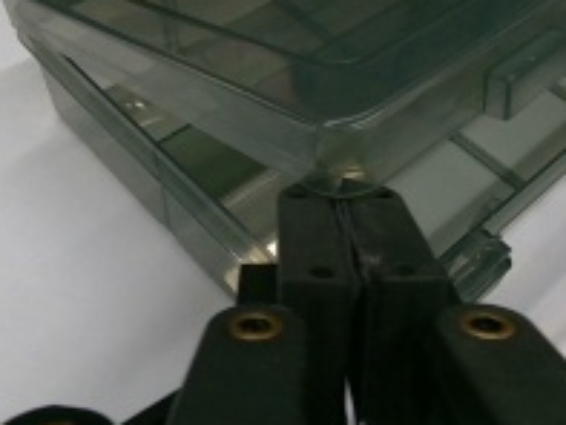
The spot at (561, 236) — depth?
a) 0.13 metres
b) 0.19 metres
b)
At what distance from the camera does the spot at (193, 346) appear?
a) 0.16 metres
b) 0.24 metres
a)
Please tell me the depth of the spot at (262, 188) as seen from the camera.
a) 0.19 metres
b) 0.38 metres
a)
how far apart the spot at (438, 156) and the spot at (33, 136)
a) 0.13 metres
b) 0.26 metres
a)
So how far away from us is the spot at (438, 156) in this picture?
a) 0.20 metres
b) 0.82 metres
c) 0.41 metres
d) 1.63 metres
a)
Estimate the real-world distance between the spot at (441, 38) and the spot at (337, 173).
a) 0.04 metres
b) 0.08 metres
a)
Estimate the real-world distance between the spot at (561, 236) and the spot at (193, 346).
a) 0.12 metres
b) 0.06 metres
a)
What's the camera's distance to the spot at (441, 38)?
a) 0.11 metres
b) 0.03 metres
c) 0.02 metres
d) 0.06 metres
a)
